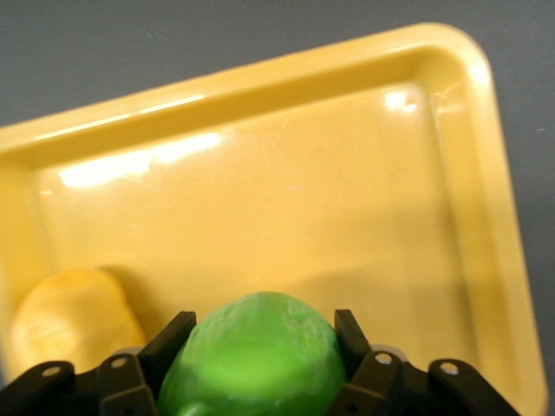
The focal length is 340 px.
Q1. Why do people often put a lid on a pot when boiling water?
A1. A lid keeps heat in, so the water boils faster and uses less energy.

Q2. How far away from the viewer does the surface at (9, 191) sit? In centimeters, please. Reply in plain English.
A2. The scene depth at the surface at (9, 191) is 22.9 centimeters.

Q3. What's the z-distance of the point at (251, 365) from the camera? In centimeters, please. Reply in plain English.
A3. From the viewpoint of this photo, the point at (251, 365) is 10.4 centimeters away.

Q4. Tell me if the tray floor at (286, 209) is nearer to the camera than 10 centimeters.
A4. nope

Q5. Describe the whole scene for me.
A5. A shiny yellow tray with rounded corners sits on a dark grey surface. A rounded yellow object lies in the tray at the lower left. At the bottom, a rounded green object sits between the black fingers of a gripper.

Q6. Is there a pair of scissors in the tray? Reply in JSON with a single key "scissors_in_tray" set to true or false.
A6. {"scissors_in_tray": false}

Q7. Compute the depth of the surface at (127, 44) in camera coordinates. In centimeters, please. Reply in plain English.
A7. In camera coordinates, the surface at (127, 44) has a depth of 22.8 centimeters.

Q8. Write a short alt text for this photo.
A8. A black gripper around a rounded green object over a yellow tray, with a rounded yellow object at the left.

